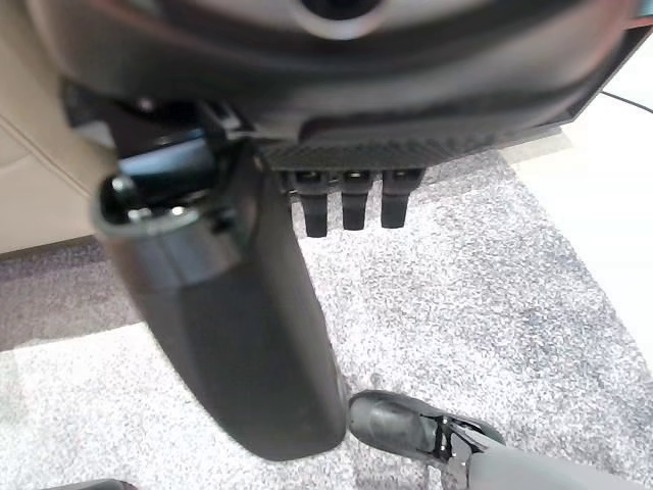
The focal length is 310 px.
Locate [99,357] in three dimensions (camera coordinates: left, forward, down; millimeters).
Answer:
(314, 431, 146)

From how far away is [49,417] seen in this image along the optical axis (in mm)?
403

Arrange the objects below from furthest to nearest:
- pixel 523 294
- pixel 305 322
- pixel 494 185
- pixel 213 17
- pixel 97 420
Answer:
pixel 494 185
pixel 523 294
pixel 97 420
pixel 305 322
pixel 213 17

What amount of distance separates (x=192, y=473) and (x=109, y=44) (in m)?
0.467

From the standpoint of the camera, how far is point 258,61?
4.5 cm

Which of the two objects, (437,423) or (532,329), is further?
(532,329)

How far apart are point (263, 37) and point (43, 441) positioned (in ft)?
1.863

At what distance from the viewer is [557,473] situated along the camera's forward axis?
0.189m

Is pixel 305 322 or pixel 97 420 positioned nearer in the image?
pixel 305 322

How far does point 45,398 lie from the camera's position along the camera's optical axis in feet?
1.350

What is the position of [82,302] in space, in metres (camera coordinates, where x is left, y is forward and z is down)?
(0.364, 0.464, 0.075)

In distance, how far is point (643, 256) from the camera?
47.3 centimetres

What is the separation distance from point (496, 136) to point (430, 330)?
418 mm

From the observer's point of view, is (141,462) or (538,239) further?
(538,239)

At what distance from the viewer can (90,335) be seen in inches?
17.43

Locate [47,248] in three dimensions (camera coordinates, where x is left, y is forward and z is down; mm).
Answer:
(449, 500, -7)

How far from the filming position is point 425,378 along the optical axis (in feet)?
1.361

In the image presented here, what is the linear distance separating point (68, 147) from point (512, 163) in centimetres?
64.5

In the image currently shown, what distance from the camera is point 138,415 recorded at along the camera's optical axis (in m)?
0.401

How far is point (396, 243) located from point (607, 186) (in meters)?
0.384

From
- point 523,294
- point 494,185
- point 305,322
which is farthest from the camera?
point 494,185

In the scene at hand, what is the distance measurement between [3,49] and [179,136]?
1.204ft

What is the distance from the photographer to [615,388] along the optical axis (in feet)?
1.320
